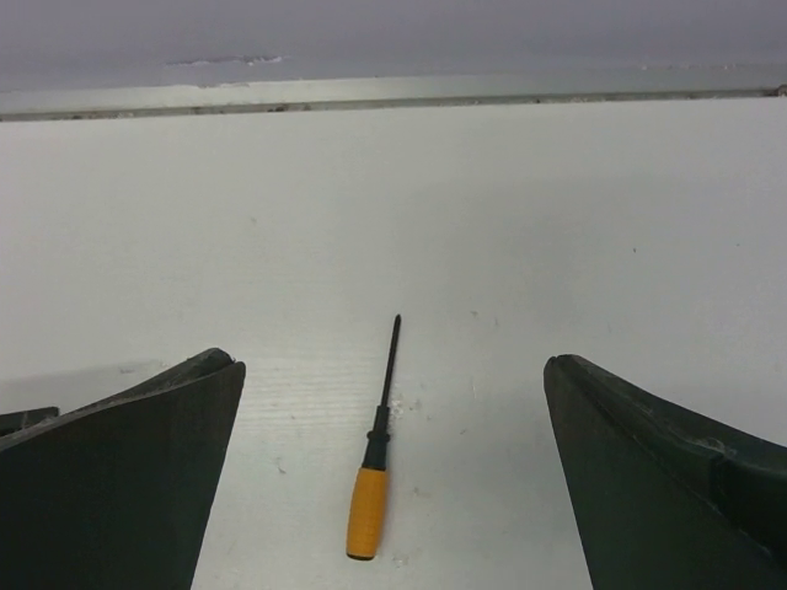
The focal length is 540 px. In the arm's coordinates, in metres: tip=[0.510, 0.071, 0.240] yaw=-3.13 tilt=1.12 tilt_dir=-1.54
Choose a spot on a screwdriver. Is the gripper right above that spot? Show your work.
Screwdriver: pixel (370, 484)
Going straight down, the gripper lands at: (412, 400)
Error right in the picture: about -0.027 m
Error up in the picture: about -0.054 m
Picture right, in the arm's axes = (cos(yaw), sin(yaw)) = (cos(-3.13), sin(-3.13)) = (-1.000, -0.012)
Picture up, in the arm's axes = (-sin(yaw), cos(yaw)) = (0.012, -1.000)
Move = error right * picture right + error up * picture up = -0.027 * (-1.000, -0.012) + (-0.054) * (0.012, -1.000) = (0.026, 0.054) m
New position = tip + move = (0.510, 0.071) + (0.026, 0.054) = (0.536, 0.125) m
Distance to move = sqrt(0.026^2 + 0.054^2) = 0.060 m
Lined up (within 0.02 m)? 0.060 >= 0.02, so no
